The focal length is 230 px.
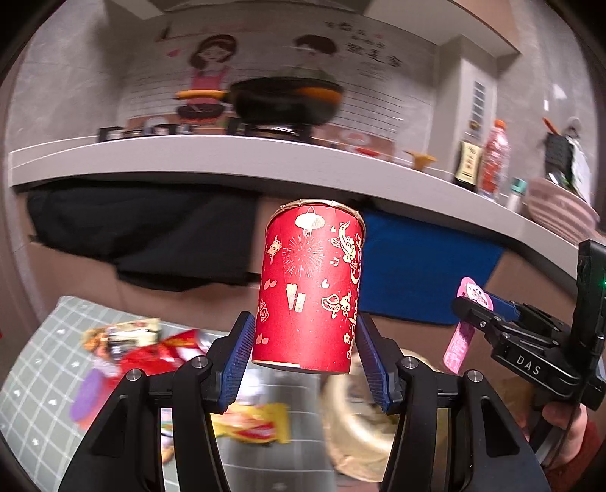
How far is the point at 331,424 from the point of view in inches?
11.33

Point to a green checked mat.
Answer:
(42, 363)

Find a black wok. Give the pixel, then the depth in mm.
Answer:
(284, 100), 432 mm

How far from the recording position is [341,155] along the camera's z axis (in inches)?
11.14

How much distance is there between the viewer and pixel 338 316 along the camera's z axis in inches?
3.93

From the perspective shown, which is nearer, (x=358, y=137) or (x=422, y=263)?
(x=422, y=263)

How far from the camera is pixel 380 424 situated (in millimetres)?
273

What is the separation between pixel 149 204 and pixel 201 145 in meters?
0.131

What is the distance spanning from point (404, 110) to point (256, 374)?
1.008 metres

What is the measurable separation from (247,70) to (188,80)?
24.8 centimetres

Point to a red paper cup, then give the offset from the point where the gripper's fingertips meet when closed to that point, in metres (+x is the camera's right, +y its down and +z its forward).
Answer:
(311, 288), offset (0.003, -0.021, -0.030)

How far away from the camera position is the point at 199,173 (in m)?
0.301

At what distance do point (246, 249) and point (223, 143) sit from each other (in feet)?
0.507

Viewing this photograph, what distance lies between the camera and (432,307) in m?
0.428

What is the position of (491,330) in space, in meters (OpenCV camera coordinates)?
(0.143, 0.057, 0.128)

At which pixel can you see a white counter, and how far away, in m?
(227, 159), 0.276 m

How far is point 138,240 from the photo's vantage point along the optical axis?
32.4 cm

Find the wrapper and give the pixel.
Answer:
(460,341)

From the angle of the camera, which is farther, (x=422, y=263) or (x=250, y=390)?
(x=422, y=263)

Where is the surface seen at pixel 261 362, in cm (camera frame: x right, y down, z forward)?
(-1.9, 4.7, 9.4)

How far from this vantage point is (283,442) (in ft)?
0.776

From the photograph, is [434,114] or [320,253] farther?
[434,114]
